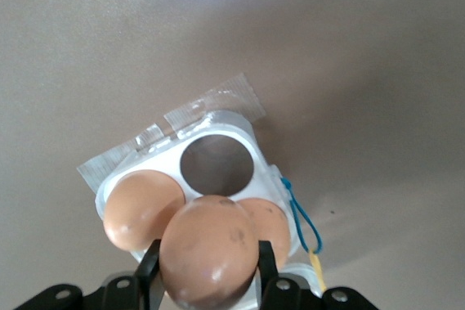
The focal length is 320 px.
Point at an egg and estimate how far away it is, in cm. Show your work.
Position in the image: (209, 248)
Opposite edges: (159, 255), (258, 255)
Apparent size = 258 − 159 = 99 px
Real size ≈ 4.2 cm
Distance from the camera = focal length × real size / apparent size = 320 × 4.2 / 99 = 13.6 cm
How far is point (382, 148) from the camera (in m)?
0.206
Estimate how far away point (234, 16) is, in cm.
17.8
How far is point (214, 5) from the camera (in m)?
0.177
